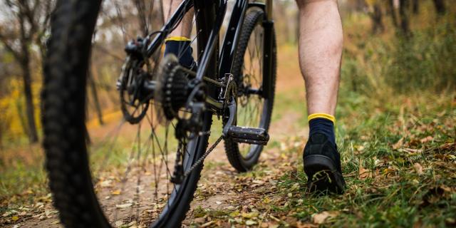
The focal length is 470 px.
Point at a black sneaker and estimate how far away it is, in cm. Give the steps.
Pixel: (323, 165)
Edge pixels: (314, 134), (330, 191)
Apparent span = √((330 - 314)² + (191 - 134)²) = 59 px
Real span ≈ 14.4 cm
Depth = focal length · real span / apparent span = 470 · 14.4 / 59 = 114.7 cm
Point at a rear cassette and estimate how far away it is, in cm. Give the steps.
Pixel: (170, 89)
Edge pixels: (167, 121), (172, 55)
Apparent span = √((172 - 167)² + (121 - 55)²) = 66 px
Real span ≈ 13.5 cm
Depth = focal length · real span / apparent span = 470 · 13.5 / 66 = 96.1 cm
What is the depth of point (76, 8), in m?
0.82
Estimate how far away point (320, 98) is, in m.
1.20
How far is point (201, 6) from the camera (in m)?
1.18
